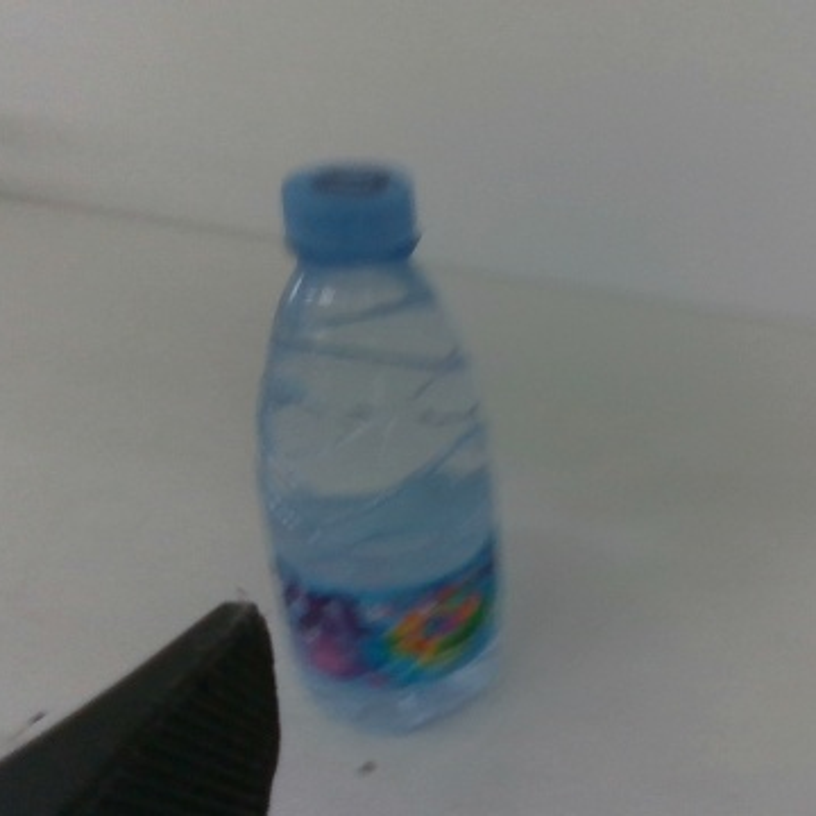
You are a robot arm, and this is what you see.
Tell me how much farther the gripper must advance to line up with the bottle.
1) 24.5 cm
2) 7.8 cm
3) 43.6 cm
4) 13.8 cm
4

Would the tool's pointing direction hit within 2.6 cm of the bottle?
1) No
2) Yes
1

